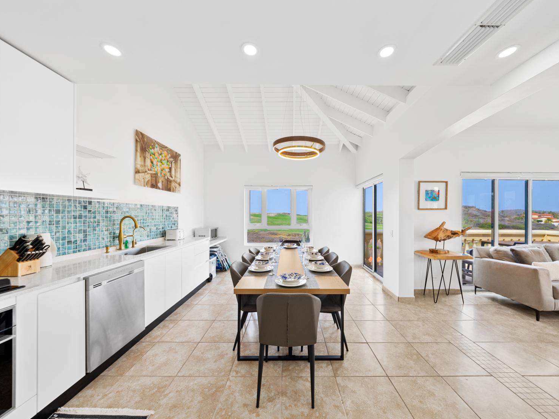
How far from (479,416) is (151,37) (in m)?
3.39

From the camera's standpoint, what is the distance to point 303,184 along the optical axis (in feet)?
20.4

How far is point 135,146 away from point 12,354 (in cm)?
287

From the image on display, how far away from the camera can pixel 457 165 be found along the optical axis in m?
4.19

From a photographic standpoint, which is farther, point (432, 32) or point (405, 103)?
point (405, 103)

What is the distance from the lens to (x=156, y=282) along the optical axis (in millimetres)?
2973

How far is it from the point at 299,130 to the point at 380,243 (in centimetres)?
310

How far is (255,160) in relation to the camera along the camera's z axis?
20.6 feet

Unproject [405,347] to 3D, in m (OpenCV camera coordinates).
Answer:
(1.30, 1.42, 2.50)

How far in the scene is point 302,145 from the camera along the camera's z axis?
11.4ft

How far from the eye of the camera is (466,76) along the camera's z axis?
2009mm

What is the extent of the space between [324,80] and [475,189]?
12.5ft

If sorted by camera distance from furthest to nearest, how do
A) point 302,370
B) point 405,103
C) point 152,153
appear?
point 152,153 > point 405,103 > point 302,370

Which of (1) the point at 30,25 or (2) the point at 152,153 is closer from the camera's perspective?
(1) the point at 30,25

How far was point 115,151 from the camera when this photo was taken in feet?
10.6

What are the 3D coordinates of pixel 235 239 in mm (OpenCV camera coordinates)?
(-1091, 763, 6281)

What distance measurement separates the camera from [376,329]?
2889 mm

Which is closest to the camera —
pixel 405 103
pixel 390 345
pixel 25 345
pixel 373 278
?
pixel 25 345

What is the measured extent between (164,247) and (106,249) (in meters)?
0.69

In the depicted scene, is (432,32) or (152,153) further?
(152,153)

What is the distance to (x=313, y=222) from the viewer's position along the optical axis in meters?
6.23

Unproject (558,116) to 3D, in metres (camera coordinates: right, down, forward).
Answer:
(4.22, -1.40, 3.61)

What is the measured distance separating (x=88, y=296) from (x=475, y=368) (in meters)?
3.30
